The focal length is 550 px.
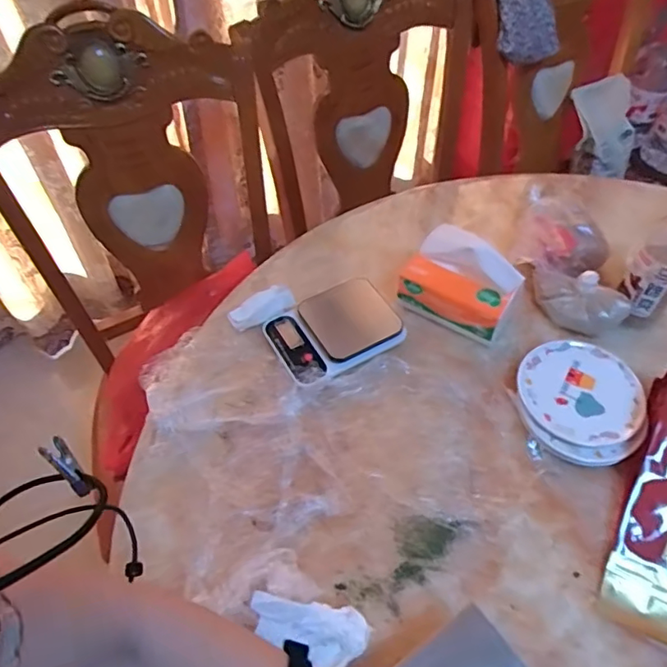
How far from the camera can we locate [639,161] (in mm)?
1694

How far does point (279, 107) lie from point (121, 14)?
0.616 m

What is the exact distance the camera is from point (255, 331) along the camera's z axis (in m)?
0.808

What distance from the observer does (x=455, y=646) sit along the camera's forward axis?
515 millimetres

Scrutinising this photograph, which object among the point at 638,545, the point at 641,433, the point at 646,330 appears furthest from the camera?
the point at 646,330

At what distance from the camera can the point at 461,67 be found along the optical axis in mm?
1237

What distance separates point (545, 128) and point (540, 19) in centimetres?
31.3

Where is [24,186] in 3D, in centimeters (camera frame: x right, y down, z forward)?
(-71.0, -33.7, 126.6)

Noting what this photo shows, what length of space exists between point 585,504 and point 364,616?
0.295 meters

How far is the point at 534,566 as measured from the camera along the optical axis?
621 mm

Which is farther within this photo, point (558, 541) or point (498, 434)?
point (498, 434)

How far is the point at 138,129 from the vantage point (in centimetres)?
90.5

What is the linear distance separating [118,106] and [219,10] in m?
0.479

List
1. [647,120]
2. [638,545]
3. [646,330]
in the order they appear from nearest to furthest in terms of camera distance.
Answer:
[638,545], [646,330], [647,120]

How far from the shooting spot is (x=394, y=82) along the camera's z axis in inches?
44.96

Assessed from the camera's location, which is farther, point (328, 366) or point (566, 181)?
point (566, 181)

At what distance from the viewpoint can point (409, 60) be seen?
59.76 inches

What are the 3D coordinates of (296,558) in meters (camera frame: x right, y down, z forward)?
(-0.041, 0.255, 0.626)

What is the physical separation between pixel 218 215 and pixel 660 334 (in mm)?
1206

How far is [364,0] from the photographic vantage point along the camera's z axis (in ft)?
3.279

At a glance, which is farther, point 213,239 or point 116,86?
point 213,239

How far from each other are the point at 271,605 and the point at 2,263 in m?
1.191

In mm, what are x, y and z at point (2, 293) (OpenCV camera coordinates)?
(-868, -105, 1448)
